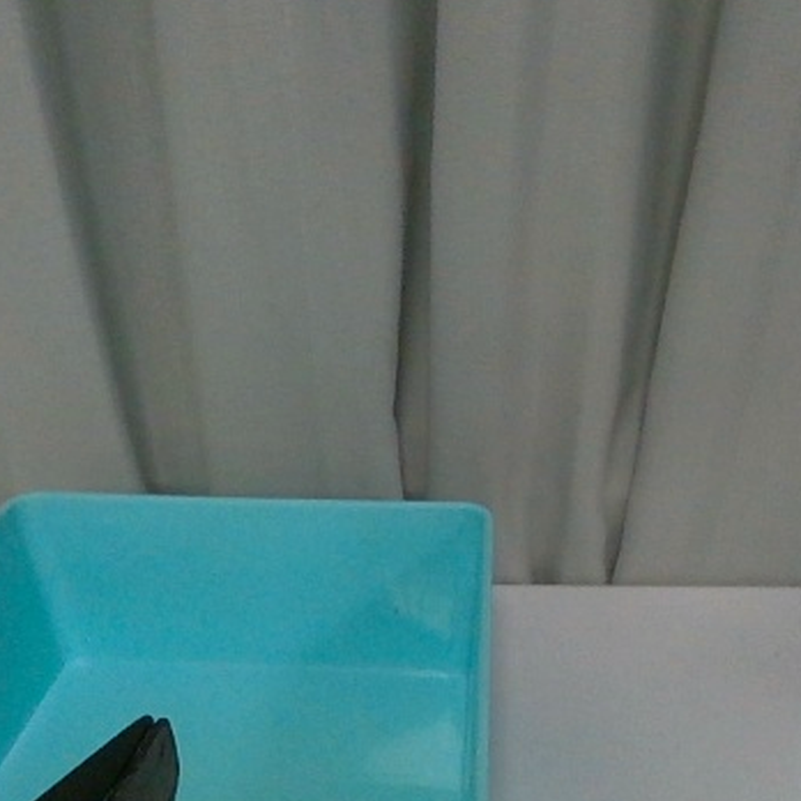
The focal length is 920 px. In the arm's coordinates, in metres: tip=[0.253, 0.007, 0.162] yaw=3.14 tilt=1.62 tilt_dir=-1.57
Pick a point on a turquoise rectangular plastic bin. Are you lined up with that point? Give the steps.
Turquoise rectangular plastic bin: pixel (242, 657)
Spot straight below the gripper: below the image
Offset right in the image ~ -0.114 m
Offset up in the image ~ 0.327 m
Image right, in the arm's axes = (cos(yaw), sin(yaw)) = (cos(3.14), sin(3.14)) = (-1.000, 0.002)
Image up, in the arm's axes = (-sin(yaw), cos(yaw)) = (-0.002, -1.000)
Move = offset right * image right + offset up * image up = -0.114 * (-1.000, 0.002) + 0.327 * (-0.002, -1.000) = (0.113, -0.327) m
Target = tip + move = (0.253, 0.007) + (0.113, -0.327) = (0.366, -0.320) m
Distance to move = sqrt(0.113**2 + (-0.327)**2) = 0.346 m
Lined up (within 0.02 m)? 0.346 >= 0.02, so no
